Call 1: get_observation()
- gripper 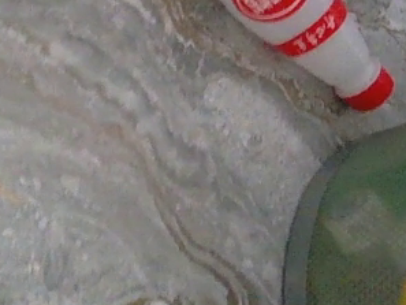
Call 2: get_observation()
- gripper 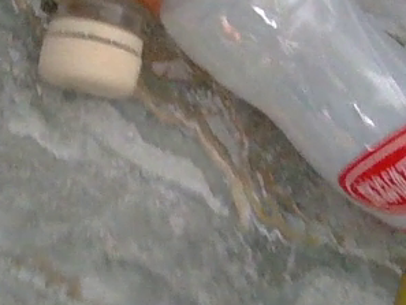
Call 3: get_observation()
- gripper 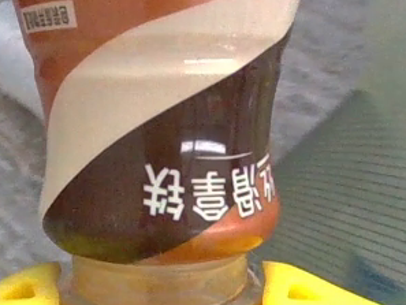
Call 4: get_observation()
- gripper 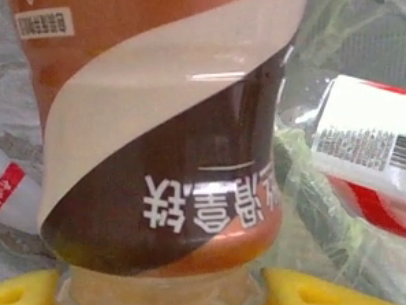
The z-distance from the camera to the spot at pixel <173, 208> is 68 mm.
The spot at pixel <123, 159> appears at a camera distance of 67 mm.
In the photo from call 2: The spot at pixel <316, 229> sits 227 mm from the camera.
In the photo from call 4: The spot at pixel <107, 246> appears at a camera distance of 69 mm.
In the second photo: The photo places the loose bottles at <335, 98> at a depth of 177 mm.
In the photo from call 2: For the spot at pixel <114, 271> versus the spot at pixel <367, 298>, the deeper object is the spot at pixel <367, 298>.
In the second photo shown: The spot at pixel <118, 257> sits 186 mm from the camera.
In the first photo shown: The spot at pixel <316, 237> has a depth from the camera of 287 mm.
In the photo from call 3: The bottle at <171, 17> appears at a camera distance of 63 mm.
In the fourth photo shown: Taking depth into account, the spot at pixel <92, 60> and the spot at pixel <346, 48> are 292 mm apart.
